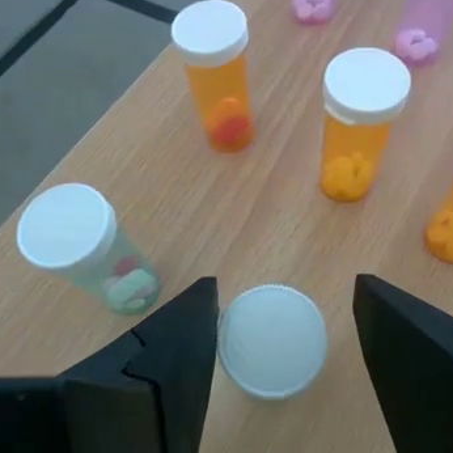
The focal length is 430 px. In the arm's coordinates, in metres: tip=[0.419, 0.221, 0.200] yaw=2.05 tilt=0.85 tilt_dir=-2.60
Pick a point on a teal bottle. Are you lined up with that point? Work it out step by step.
Teal bottle: at (271, 343)
Spot straight below the gripper: (285, 295)
Offset right in the image ≈ -0.004 m
Offset up in the image ≈ -0.014 m
Image right, in the arm's axes = (cos(yaw), sin(yaw)) = (cos(2.05), sin(2.05)) = (-0.461, 0.887)
Image up, in the arm's axes = (-sin(yaw), cos(yaw)) = (-0.887, -0.461)
Move = offset right × image right + offset up × image up = -0.004 × (-0.461, 0.887) + (-0.014) × (-0.887, -0.461) = (0.014, 0.003) m
New position = tip + move = (0.419, 0.221) + (0.014, 0.003) = (0.433, 0.224) m
Length of the move = √(0.014² + 0.003²) = 0.014 m
Lined up (within 0.02 m)? 0.014 < 0.02, so yes
